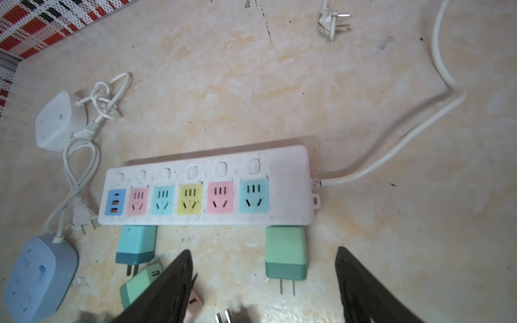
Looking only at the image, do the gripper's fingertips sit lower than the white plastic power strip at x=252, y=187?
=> Yes.
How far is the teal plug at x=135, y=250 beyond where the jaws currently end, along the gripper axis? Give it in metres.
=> Around 0.095 metres forward.
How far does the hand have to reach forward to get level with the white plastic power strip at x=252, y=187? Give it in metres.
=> About 0.107 metres, forward only.
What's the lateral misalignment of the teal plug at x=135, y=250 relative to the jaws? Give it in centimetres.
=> Should be 16.3 centimetres to the left.
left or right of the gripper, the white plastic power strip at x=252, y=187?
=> Left, judging by the image.
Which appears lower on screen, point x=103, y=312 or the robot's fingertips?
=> Point x=103, y=312 is lower in the image.
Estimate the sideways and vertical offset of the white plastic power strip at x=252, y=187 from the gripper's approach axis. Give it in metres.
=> Move the gripper 0.011 metres to the left and 0.031 metres down.
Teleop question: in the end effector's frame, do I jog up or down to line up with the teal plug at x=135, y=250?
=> For pointing at the teal plug at x=135, y=250, the required vertical shift in the gripper's own frame is down.
